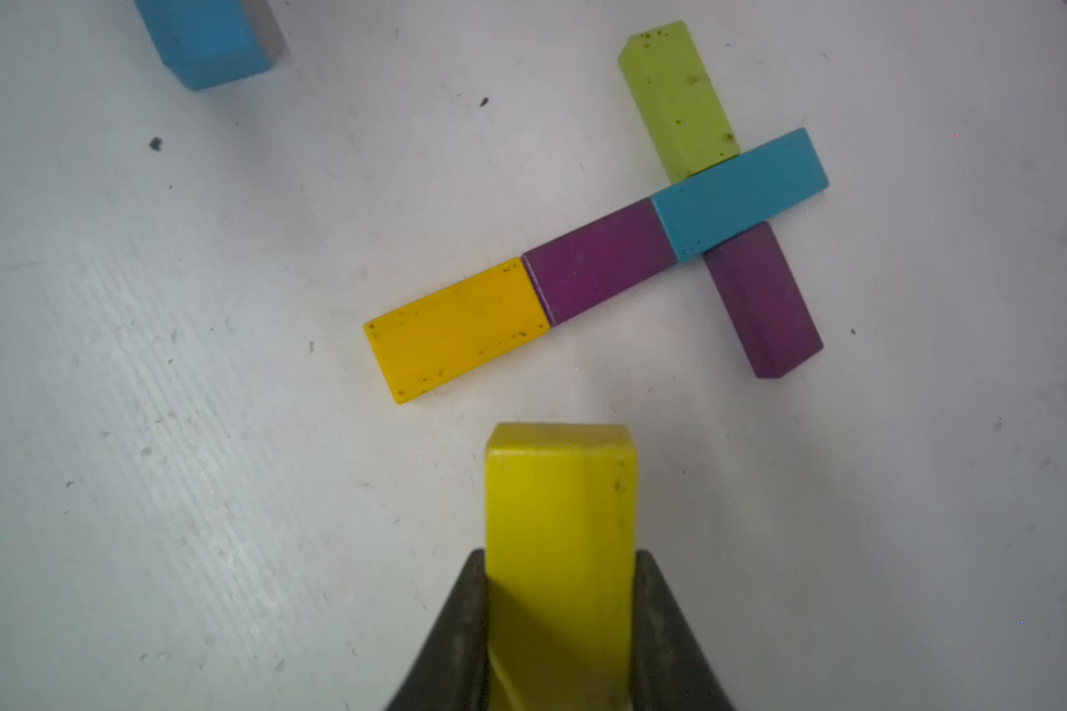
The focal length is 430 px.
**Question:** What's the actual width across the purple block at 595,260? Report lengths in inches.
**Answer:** 1.1 in

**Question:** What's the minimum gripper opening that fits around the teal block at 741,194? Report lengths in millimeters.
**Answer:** 30 mm

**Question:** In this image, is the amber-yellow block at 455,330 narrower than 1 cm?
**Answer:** no

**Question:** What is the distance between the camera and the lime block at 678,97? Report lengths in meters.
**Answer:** 0.192 m

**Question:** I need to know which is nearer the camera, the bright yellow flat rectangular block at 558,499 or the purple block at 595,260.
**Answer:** the bright yellow flat rectangular block

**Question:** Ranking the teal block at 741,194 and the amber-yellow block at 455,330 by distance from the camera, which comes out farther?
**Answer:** the teal block

